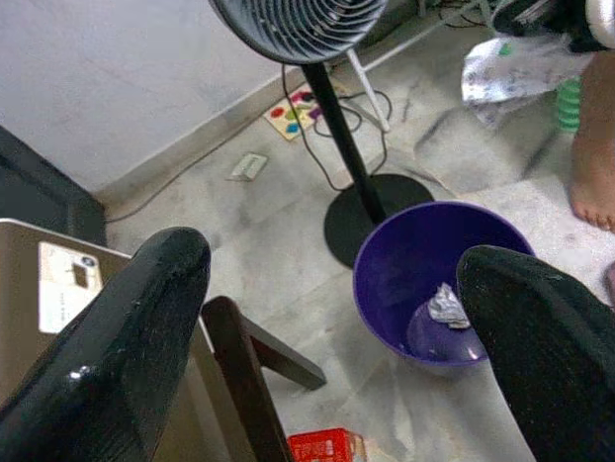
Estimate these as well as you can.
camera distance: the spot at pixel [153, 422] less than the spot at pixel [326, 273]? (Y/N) Y
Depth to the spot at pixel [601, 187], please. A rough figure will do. approx. 0.83 m
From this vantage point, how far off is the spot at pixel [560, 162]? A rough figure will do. approx. 0.96 m
